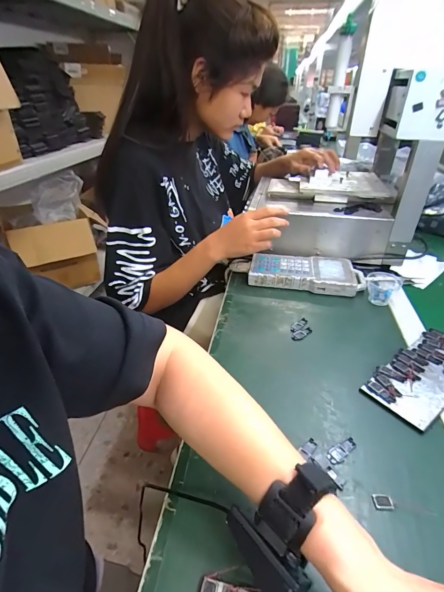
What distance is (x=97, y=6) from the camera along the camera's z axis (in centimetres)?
138.2

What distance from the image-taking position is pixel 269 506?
8.95 inches

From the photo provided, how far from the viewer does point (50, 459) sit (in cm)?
23.7

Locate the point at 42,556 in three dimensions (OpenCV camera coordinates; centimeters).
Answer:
(-13.6, 19.7, 24.2)

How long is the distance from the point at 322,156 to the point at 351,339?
1.502 feet

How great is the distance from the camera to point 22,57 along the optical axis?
113.3cm

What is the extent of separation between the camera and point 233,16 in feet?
1.822

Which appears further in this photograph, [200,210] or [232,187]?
[232,187]

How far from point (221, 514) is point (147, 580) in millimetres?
77

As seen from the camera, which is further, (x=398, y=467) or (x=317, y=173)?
(x=317, y=173)

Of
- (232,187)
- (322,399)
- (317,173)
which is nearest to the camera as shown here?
(322,399)

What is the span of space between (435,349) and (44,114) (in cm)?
144.5

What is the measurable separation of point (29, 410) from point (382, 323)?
19.99 inches

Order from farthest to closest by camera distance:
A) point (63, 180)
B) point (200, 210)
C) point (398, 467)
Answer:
point (63, 180)
point (200, 210)
point (398, 467)

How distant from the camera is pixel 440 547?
28.0cm

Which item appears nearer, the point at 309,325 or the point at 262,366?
the point at 262,366

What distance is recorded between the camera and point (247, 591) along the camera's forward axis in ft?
0.824

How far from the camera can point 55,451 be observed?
0.237 meters

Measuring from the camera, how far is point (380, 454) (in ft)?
1.142

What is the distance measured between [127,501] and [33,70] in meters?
1.496

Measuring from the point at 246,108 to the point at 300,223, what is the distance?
262mm

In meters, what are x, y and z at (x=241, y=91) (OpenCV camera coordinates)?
(0.037, -0.392, 0.615)

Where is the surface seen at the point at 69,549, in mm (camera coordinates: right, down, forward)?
(-123, 204, 258)
